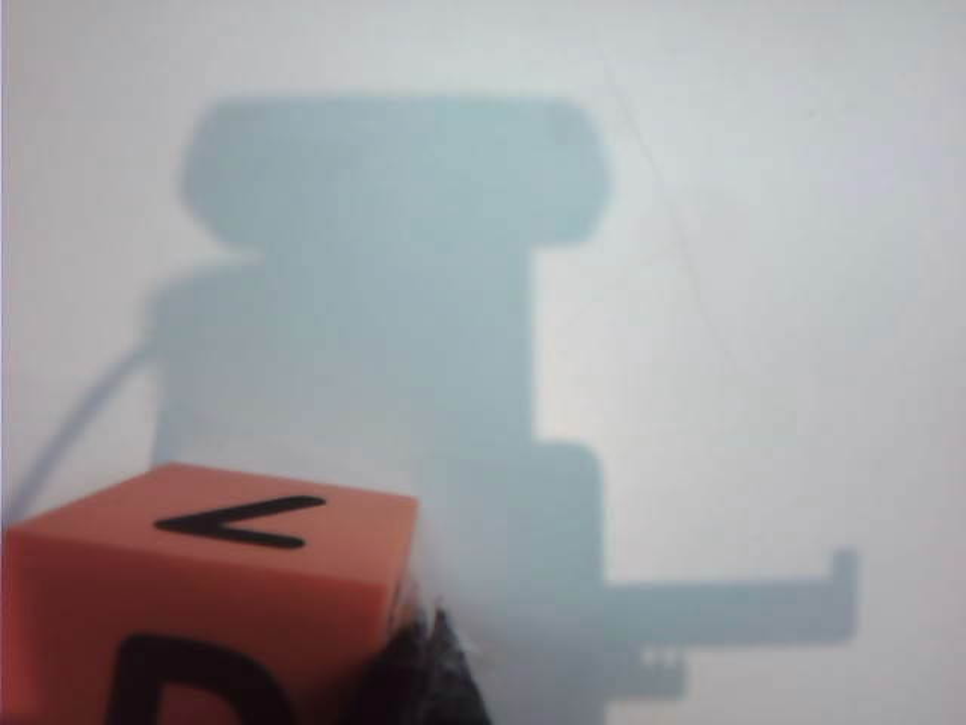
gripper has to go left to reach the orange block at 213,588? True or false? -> true
